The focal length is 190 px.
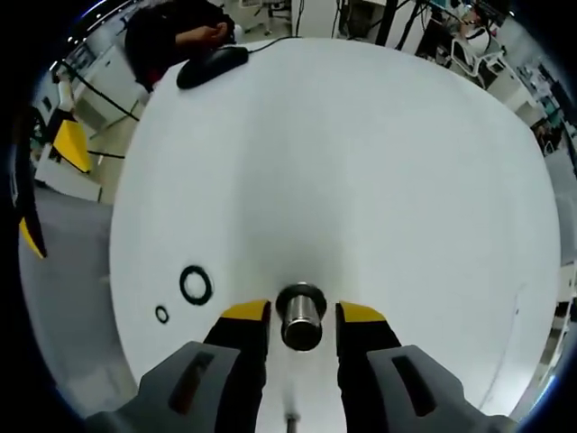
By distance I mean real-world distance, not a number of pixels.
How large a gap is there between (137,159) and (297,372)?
0.289m

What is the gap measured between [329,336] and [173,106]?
0.313 m

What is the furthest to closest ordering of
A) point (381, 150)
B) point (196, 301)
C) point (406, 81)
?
point (406, 81) > point (381, 150) > point (196, 301)

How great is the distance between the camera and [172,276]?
5.63 inches

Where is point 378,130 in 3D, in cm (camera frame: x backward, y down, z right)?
(-16.4, -9.1, 8.3)

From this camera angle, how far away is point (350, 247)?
144 mm

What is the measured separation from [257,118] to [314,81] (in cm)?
8.5

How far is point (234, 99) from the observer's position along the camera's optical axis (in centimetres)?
17.7

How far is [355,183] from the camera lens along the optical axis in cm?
15.4

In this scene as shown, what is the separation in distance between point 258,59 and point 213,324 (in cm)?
32.0

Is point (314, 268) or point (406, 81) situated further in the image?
point (406, 81)

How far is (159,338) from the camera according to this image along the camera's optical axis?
0.427 feet

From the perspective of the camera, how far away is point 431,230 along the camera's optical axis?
14.4cm

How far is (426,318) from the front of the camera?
0.129 m

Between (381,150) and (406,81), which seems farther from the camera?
(406,81)

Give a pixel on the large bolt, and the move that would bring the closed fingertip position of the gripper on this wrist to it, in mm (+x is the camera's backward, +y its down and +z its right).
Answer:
(302,316), offset (46, -18, -1)

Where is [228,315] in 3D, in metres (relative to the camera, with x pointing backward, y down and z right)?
(-0.083, 0.047, -0.033)

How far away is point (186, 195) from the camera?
0.515ft
